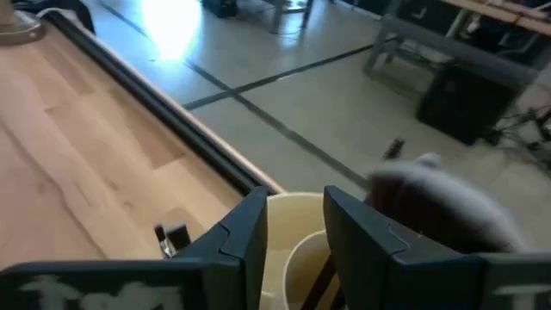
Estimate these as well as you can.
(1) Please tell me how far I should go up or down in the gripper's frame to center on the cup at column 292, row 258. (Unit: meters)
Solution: 0.036 m down
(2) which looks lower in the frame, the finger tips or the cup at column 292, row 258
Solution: the cup at column 292, row 258
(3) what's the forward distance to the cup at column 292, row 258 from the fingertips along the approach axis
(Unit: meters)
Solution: 0.008 m
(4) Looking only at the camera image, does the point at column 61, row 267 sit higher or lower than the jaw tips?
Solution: lower
